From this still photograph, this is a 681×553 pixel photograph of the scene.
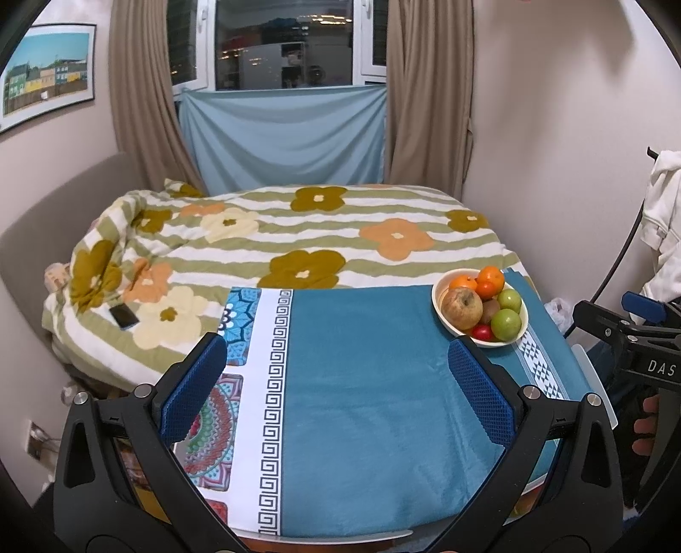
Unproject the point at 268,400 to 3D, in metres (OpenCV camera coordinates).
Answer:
(-0.096, 0.194, 0.316)

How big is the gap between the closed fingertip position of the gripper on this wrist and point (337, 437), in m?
0.240

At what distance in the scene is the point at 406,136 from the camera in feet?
4.525

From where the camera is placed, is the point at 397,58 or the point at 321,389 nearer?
the point at 321,389

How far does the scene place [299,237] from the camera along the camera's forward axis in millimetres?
1002

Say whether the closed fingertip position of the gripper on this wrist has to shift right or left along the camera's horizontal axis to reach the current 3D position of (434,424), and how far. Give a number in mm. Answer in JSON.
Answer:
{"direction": "right", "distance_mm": 129}

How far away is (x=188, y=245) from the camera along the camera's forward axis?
96.0 cm

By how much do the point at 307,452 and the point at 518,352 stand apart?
379 millimetres

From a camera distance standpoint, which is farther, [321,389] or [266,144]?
[266,144]

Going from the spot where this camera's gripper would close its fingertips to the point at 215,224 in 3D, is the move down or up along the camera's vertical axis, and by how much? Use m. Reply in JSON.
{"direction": "up", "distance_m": 0.191}

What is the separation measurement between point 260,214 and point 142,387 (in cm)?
116.0

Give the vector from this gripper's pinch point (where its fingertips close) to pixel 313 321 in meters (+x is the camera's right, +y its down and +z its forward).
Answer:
(-0.042, 0.070, 0.312)

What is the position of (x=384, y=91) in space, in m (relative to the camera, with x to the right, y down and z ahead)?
(0.284, -1.036, 1.350)

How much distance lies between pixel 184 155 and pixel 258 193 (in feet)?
2.095

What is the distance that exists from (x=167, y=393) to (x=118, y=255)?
1.026 m

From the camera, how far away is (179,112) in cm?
122.9

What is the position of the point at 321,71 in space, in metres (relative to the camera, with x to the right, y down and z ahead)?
(-0.106, -1.147, 1.284)

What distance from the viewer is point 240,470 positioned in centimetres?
22.7

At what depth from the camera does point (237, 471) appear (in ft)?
0.736

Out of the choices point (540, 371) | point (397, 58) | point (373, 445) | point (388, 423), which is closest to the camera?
point (373, 445)

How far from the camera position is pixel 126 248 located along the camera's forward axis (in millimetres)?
784

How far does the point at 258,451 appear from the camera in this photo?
253 millimetres

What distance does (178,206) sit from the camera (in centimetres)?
116.3

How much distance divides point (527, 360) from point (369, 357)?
288 millimetres

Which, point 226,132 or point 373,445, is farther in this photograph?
point 226,132

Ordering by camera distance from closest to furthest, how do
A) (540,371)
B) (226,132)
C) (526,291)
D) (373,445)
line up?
(373,445), (540,371), (526,291), (226,132)

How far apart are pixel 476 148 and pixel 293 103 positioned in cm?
112.5
